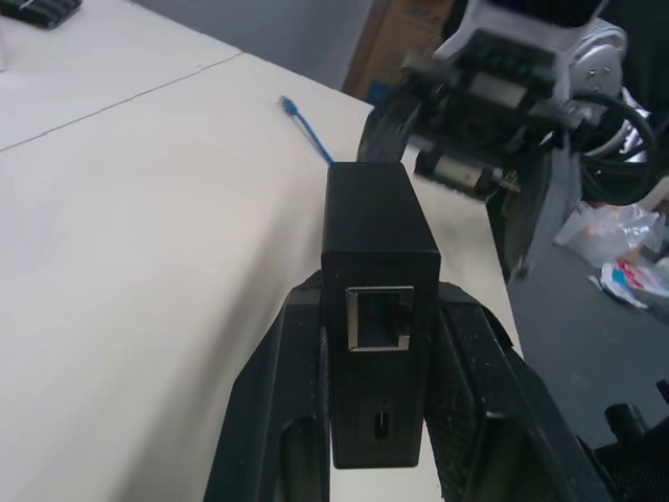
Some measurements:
Which one is deeper in the image, the spot at pixel column 217, row 290 or the spot at pixel column 457, row 88?
spot at pixel column 217, row 290
Quick one: depth of the spot at pixel column 363, row 319, in meters? No need to be exact. Just the number.
0.07
Which one's further back, the spot at pixel column 308, row 288 or the spot at pixel column 53, row 446?
spot at pixel column 53, row 446
How far back from the lens is the spot at pixel column 604, row 71, in meters? No need to be exact. Just the number.
0.23
From where this photo was taken, how far away is the spot at pixel column 356, row 441, in meters? No need to be exact. Just the number.
0.08
Straight-line distance, the spot at pixel column 604, row 71 to the spot at pixel column 217, row 290, in meters? No need to be exact. Just the number.
0.25
Quick check: how far is the spot at pixel column 363, row 319 from the spot at pixel column 457, row 88, in meters? No need to be exact. Just the number.
0.12
